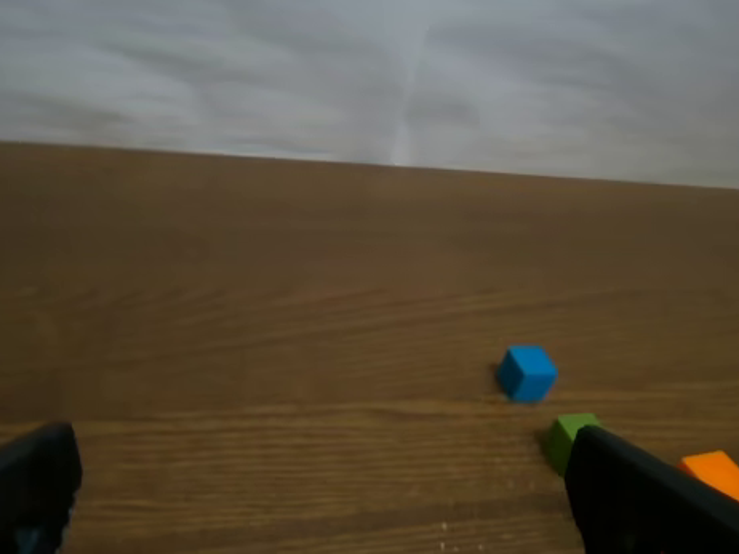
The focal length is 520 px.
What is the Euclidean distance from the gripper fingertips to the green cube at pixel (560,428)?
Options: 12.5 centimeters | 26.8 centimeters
26.8 centimeters
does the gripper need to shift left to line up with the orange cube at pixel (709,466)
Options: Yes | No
No
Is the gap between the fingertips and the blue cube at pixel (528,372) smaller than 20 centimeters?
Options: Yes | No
No
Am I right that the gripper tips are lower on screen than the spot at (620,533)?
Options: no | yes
no
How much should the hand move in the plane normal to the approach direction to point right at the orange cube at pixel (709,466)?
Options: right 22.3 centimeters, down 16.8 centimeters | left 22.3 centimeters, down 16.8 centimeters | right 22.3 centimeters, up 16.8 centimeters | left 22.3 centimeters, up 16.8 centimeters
right 22.3 centimeters, down 16.8 centimeters
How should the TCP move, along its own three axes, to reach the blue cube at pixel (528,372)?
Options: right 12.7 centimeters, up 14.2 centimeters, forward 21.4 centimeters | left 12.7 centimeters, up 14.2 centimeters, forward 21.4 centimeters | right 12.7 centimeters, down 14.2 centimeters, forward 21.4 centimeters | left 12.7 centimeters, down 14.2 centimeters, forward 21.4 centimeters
right 12.7 centimeters, down 14.2 centimeters, forward 21.4 centimeters
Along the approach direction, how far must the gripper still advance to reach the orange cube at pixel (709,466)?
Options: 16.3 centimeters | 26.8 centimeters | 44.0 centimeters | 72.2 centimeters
16.3 centimeters
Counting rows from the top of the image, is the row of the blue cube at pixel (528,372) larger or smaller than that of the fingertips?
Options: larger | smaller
smaller
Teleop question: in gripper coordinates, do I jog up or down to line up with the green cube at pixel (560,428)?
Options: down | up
down
